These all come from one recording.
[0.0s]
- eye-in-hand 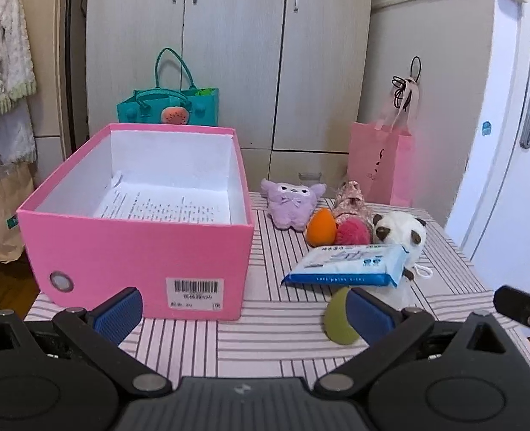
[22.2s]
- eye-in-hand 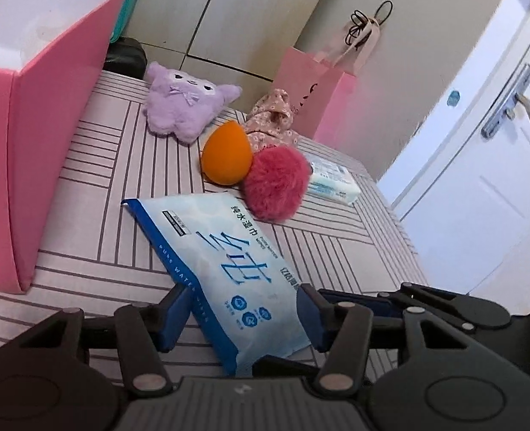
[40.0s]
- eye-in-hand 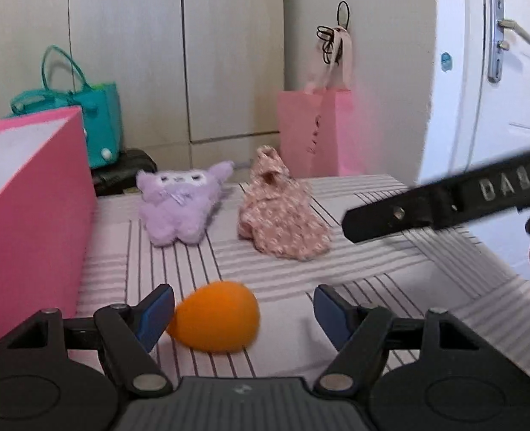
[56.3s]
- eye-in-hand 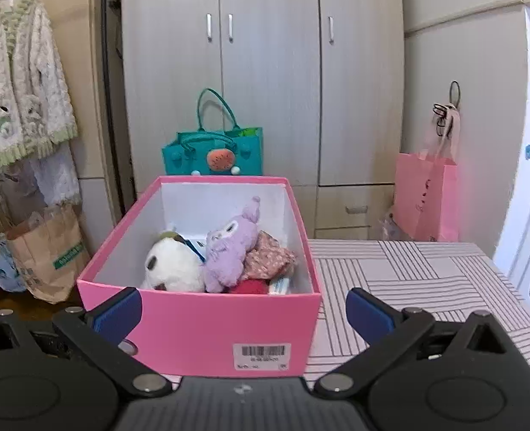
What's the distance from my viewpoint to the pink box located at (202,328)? 24.3 cm.
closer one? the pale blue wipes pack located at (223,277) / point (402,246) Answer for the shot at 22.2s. The pale blue wipes pack located at (223,277).
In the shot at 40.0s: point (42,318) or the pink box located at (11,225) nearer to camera Point (42,318).
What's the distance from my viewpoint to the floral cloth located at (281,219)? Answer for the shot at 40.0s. 26.1 cm.
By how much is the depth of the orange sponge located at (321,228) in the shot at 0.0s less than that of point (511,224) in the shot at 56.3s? 20.3 cm.
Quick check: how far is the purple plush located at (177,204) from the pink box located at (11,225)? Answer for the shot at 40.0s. 16.1 cm.
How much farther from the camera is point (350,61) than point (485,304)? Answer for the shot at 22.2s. 57.4 cm.
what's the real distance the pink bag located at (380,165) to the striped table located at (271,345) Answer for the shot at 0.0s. 79.9 cm.
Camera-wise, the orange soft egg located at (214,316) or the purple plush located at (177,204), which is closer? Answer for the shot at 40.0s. The orange soft egg.
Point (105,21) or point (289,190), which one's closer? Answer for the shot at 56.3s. Point (289,190).
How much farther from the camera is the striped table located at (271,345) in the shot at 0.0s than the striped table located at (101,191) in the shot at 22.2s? 8.8 cm.
